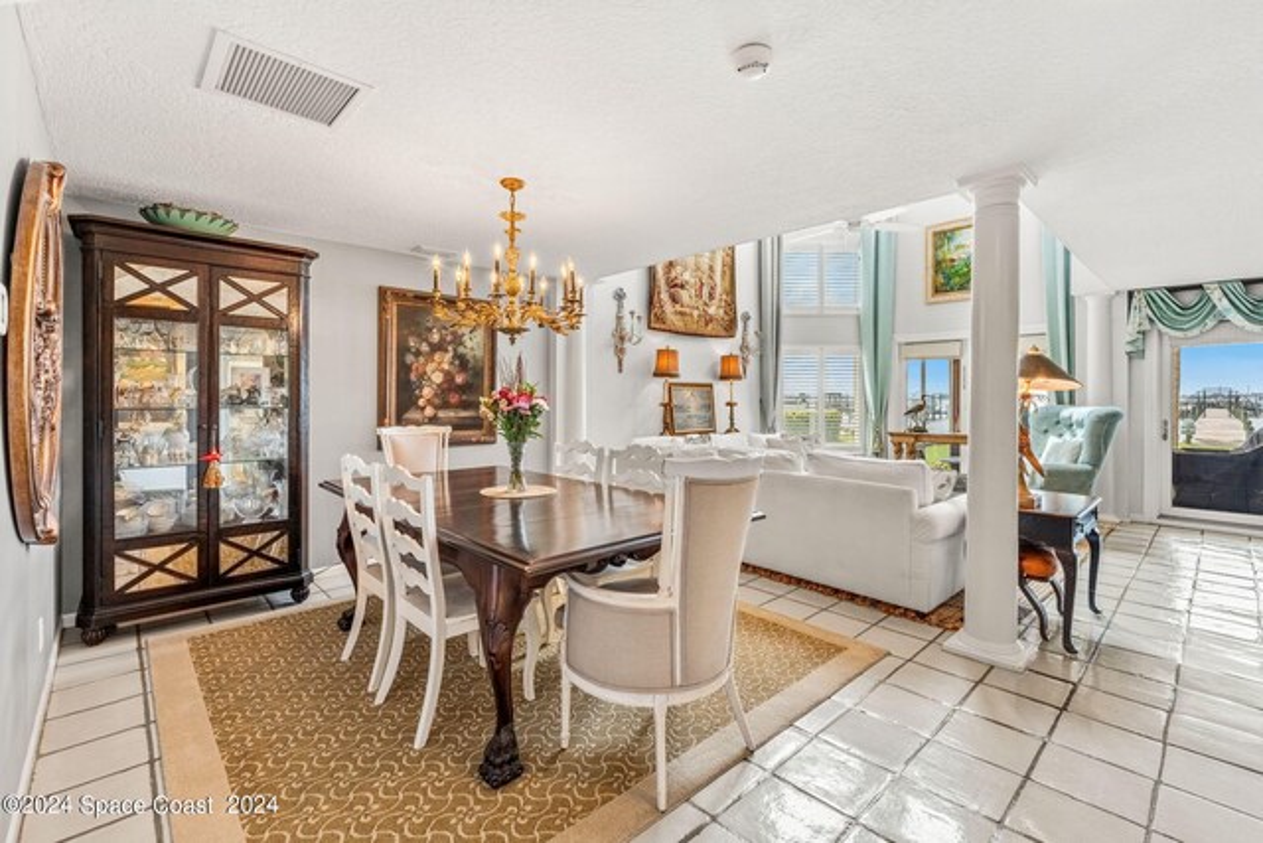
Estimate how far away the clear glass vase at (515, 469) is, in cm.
299.7
